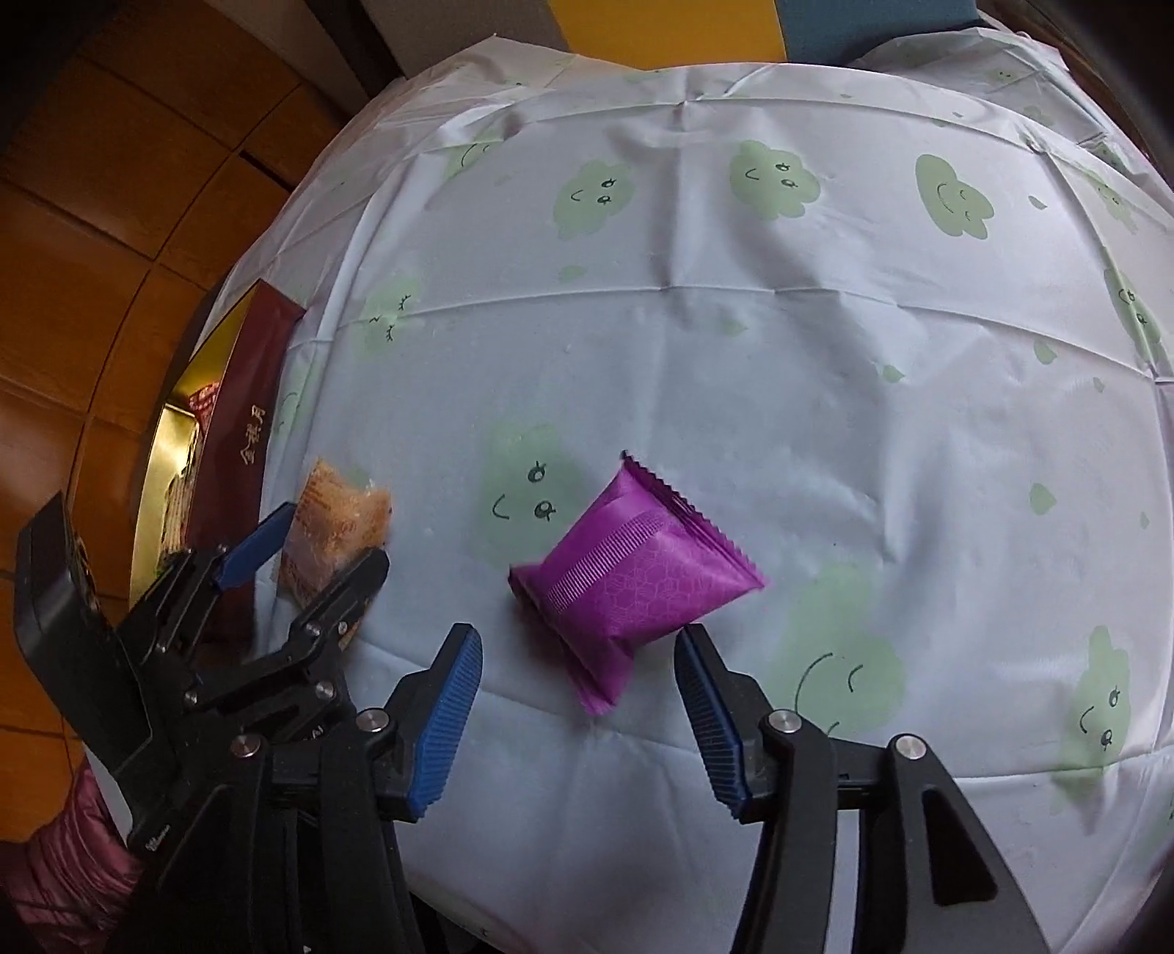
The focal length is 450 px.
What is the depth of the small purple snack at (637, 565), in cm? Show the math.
Actual span ≈ 5.3 cm
Edge pixels: (555, 632), (701, 514)
Span in the image = sqrt((701 - 555)^2 + (632 - 514)^2) = 188 px
Depth = focal length * actual span / span in the image = 450 * 5.3 / 188 = 12.7 cm
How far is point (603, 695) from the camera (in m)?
0.13
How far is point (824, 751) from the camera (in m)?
0.07
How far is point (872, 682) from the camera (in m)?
0.11
